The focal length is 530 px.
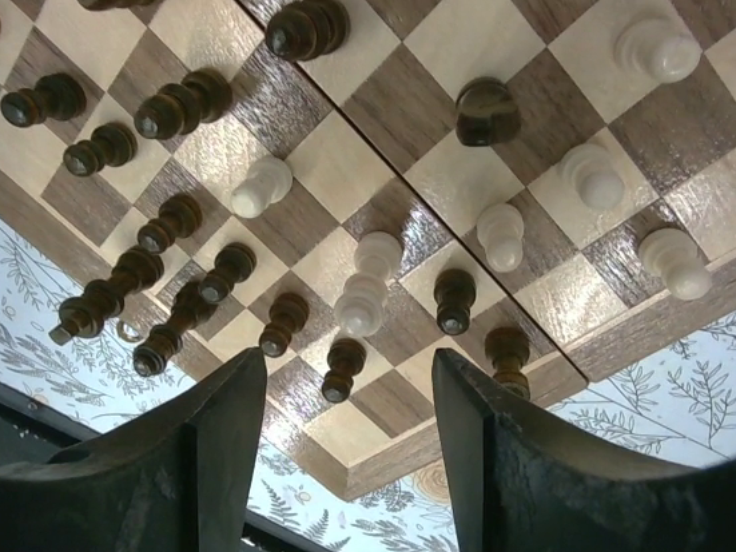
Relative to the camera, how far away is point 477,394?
104 millimetres

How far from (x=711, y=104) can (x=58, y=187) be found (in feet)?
0.76

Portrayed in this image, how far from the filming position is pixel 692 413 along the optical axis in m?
0.24

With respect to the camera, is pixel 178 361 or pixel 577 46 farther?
pixel 178 361

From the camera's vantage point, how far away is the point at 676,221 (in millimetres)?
174

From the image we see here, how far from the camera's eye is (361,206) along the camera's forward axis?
7.47 inches

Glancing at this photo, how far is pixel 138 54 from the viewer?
0.18 m

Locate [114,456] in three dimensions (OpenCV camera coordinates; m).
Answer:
(-0.036, 0.026, 0.072)

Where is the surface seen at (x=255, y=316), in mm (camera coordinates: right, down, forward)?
(-48, 17, 223)

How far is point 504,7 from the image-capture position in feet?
0.50

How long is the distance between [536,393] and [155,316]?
0.17 meters

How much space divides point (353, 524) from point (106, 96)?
27.2 centimetres

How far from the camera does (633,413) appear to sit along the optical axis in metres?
0.24

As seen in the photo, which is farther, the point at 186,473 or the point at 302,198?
the point at 302,198

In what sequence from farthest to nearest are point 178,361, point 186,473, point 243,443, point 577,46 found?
1. point 178,361
2. point 577,46
3. point 243,443
4. point 186,473

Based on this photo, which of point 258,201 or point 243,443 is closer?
point 243,443

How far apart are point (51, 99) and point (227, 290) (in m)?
0.09

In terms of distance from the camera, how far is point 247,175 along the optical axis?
0.18m

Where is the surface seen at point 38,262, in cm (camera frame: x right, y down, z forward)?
(-17.0, -0.7, 26.2)

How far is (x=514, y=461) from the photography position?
0.08 metres

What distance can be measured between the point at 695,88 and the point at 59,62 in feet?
0.68

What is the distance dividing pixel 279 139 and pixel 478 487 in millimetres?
132

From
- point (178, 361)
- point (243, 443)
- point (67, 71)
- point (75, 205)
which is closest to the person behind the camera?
point (243, 443)
